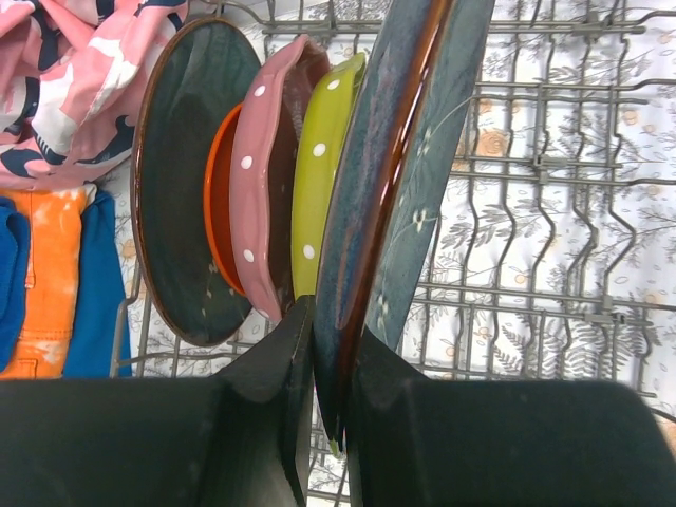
(1) Are the camera and the spot at pixel (556,53) separated by more than 90 centimetres? Yes or no?
Solution: no
(2) Does the camera see the spot at pixel (519,120) at a greater distance than the spot at pixel (72,37)? Yes or no?
Solution: yes
(3) Does the spot at pixel (584,296) lie beyond 20 centimetres of the camera? Yes or no?
Solution: yes
(4) So how far away from us is the spot at pixel (498,242) in this picture?
Solution: 36.7 centimetres
(5) Quick check: how far is the spot at pixel (40,316) from the spot at pixel (556,53)?
Solution: 52.4 centimetres
(6) Could you estimate how far the spot at pixel (542,368) is from the camera?
Solution: 35.4 centimetres
